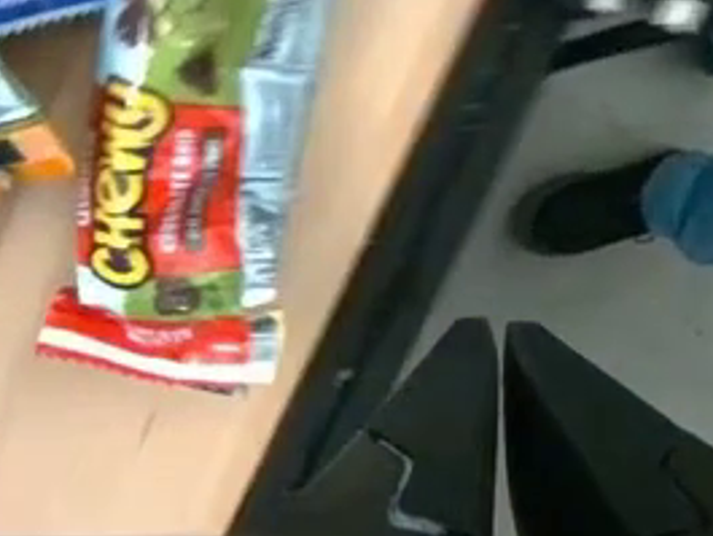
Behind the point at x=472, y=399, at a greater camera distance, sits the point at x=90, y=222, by 2.4 inches.
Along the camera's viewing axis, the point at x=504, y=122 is 7.0 inches out.
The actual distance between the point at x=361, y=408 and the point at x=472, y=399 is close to 4.4 inches.
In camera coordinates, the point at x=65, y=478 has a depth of 6.9 inches.
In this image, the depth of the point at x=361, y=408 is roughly 7.5 inches.
